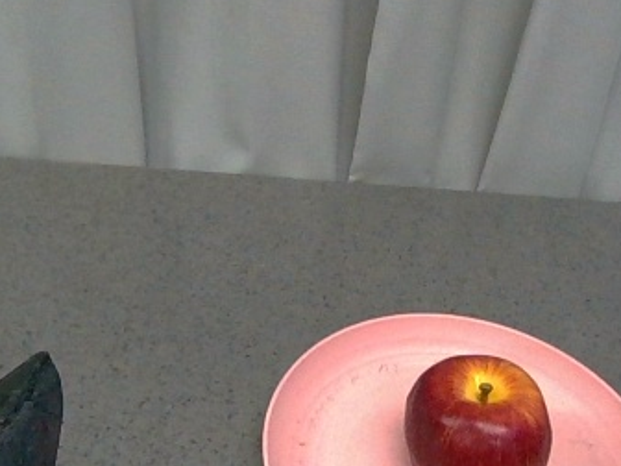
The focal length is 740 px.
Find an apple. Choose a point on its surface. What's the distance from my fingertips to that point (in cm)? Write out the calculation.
Where the fingertips would meet: pixel (368, 376), depth ≈ 10.2 cm
Apple: pixel (475, 415), depth ≈ 37.2 cm
Forward = object depth − fingertip depth = 37.2 − 10.2 = 27.0 cm
Right of the fingertips ≈ 8.2 cm
Down from the fingertips ≈ 6.9 cm
Total distance = √(forward² + right² + down²) = √(27.0² + 8.2² + 6.9²) = 29.0 cm
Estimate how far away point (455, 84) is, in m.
0.667
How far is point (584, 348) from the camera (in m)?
0.537
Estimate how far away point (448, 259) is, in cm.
62.1
